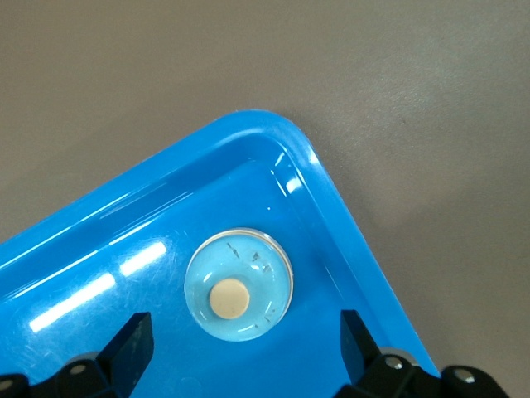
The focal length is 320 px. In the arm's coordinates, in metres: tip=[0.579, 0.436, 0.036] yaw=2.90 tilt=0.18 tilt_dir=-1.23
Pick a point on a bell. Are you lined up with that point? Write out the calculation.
Bell: at (238, 283)
Going straight down, the gripper lands at: (246, 315)
Error right in the image ≈ -0.003 m
Error up in the image ≈ 0.017 m
Image right, in the arm's axes = (cos(yaw), sin(yaw)) = (cos(2.90), sin(2.90)) = (-0.971, 0.239)
Image up, in the arm's axes = (-sin(yaw), cos(yaw)) = (-0.239, -0.971)
Move = error right · image right + error up · image up = -0.003 · (-0.971, 0.239) + 0.017 · (-0.239, -0.971) = (-0.001, -0.017) m
New position = tip + move = (0.579, 0.436) + (-0.001, -0.017) = (0.578, 0.419) m
Distance to move = √((-0.001)² + (-0.017)²) = 0.017 m
Lined up (within 0.02 m)? 0.017 < 0.02, so yes
